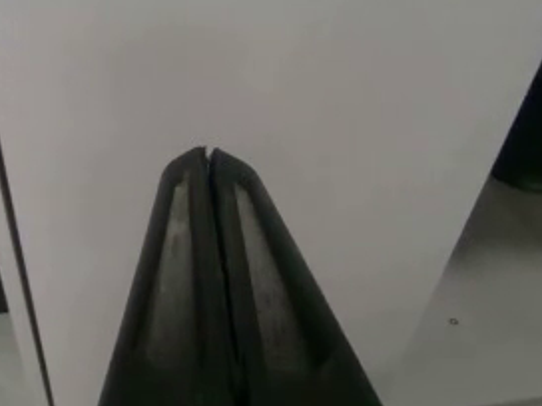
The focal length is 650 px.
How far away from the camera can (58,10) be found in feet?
0.662

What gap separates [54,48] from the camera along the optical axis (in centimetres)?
21.0

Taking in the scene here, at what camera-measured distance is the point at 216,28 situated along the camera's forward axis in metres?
0.228

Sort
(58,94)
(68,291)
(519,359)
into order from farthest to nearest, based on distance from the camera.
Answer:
1. (519,359)
2. (68,291)
3. (58,94)

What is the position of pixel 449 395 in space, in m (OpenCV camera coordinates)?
(0.141, 0.156, 0.563)

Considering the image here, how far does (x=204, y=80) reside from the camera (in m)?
0.239

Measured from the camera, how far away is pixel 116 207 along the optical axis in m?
0.259

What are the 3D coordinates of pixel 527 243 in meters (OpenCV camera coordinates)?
(0.244, 0.040, 0.689)

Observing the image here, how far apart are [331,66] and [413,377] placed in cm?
37.9

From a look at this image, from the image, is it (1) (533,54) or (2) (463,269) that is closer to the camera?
(1) (533,54)

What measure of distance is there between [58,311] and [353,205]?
0.484ft

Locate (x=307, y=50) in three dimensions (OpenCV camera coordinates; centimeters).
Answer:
(1.3, -5.7, 24.8)

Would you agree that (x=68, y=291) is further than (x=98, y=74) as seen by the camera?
Yes

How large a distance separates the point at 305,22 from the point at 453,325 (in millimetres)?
432

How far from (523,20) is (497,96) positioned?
0.036 metres

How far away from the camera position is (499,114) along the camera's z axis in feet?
1.012

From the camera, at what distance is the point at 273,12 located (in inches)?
9.13

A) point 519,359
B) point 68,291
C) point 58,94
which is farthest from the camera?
point 519,359

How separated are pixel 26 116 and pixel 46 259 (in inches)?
2.83

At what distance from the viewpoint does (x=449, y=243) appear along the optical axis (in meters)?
0.366

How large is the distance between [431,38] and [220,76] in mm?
84

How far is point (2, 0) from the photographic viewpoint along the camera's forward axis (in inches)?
7.58

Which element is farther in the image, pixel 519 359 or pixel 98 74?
pixel 519 359
